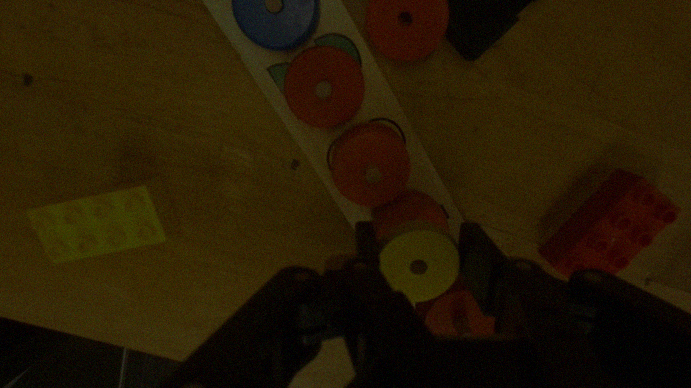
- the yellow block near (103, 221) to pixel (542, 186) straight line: 232 millimetres
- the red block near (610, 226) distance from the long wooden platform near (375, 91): 141 millimetres
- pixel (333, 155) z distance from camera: 189 millimetres
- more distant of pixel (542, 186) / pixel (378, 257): pixel (542, 186)
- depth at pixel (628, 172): 210 millimetres
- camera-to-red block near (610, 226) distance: 207 millimetres
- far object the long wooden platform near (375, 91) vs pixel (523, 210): pixel (523, 210)
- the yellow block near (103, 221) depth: 199 millimetres
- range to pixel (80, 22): 190 millimetres
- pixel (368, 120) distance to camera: 196 millimetres
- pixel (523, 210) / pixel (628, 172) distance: 55 millimetres
